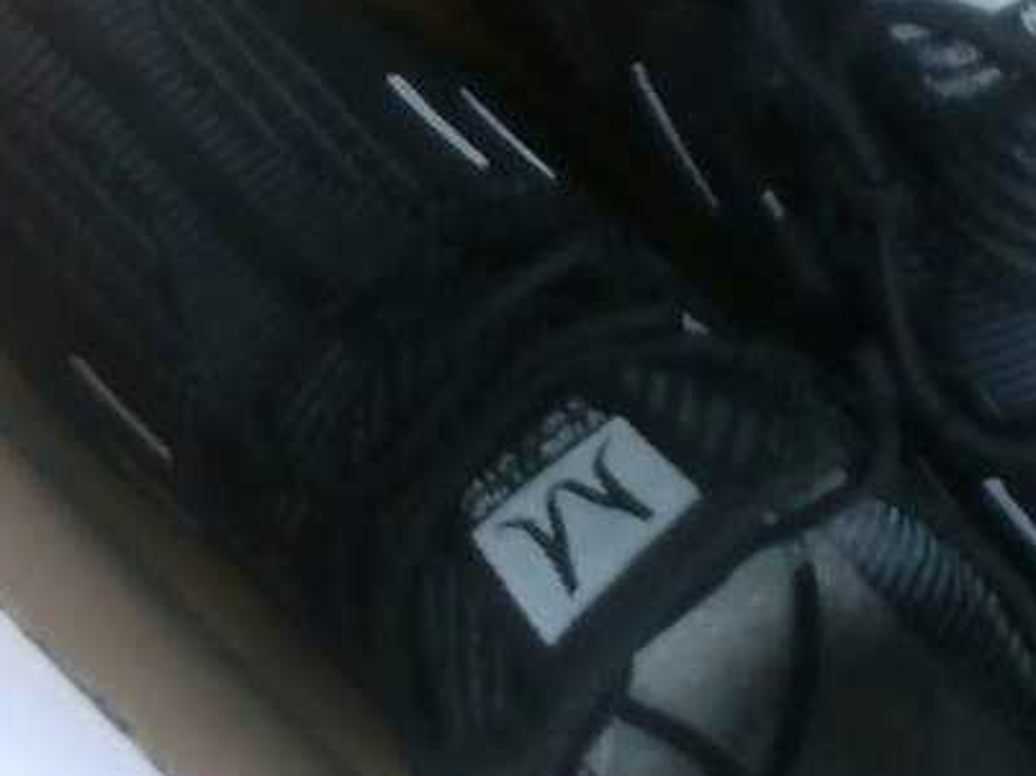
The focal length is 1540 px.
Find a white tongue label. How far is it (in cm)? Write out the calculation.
Location: (592, 512)
Opposite edges: (510, 590), (654, 447)
Size in the image = √((654 - 510)² + (590 - 447)²) = 203 px
Actual size ≈ 2.6 cm
Depth = focal length · actual size / size in the image = 1540 · 2.6 / 203 = 19.7 cm
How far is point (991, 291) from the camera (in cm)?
22.9
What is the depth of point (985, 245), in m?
0.224
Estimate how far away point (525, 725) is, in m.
0.180
